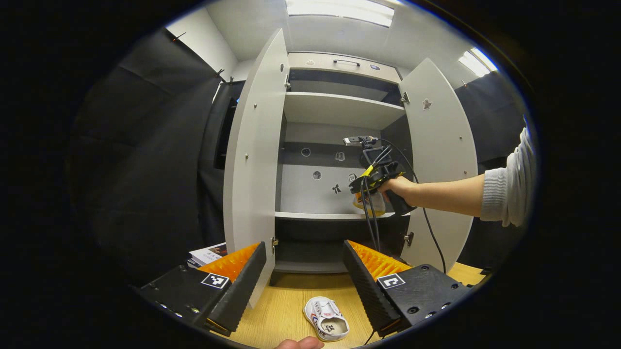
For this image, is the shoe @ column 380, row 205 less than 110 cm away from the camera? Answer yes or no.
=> Yes
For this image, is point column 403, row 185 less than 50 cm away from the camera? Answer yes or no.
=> Yes
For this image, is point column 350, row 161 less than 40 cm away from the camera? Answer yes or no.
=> No
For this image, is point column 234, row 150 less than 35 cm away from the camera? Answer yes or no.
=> Yes
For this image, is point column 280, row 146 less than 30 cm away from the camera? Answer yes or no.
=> No
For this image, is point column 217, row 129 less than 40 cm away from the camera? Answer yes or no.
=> No
